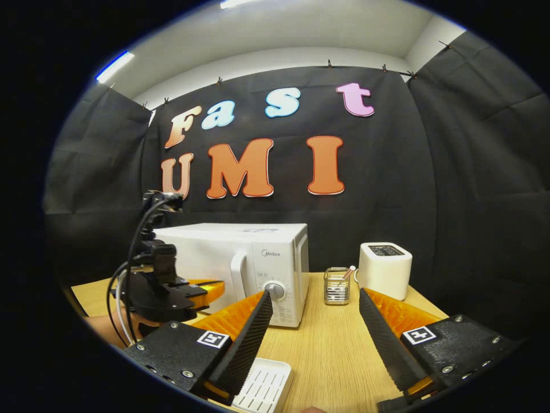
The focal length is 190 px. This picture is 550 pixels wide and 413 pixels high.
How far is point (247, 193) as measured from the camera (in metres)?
0.796

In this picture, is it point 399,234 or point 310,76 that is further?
point 310,76

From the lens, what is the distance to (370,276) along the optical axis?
1.230 feet

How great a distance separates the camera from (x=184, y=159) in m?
0.913

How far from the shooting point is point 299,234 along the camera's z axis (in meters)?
0.387

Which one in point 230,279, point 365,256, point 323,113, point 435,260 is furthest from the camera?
point 323,113

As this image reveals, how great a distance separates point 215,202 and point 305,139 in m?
0.527

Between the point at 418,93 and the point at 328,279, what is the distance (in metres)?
1.132

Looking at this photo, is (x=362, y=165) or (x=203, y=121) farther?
(x=203, y=121)

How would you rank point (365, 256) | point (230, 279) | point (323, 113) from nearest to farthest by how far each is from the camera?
point (230, 279) < point (365, 256) < point (323, 113)

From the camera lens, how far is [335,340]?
0.848 feet

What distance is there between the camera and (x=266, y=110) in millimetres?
794

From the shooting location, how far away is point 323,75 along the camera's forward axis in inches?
29.02

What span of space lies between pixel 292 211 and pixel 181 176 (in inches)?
25.86

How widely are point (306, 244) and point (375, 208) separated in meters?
0.379

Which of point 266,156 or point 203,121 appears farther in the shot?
point 203,121

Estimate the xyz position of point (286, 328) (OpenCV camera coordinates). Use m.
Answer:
(0.009, 0.317, 0.330)

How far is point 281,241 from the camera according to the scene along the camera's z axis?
0.310 m

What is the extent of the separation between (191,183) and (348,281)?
0.872 metres

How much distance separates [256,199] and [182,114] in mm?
897

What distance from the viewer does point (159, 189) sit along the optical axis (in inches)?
38.22

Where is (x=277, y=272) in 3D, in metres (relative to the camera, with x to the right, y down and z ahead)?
(0.001, 0.135, 0.311)

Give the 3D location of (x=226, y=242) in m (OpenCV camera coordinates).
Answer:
(-0.098, 0.077, 0.341)
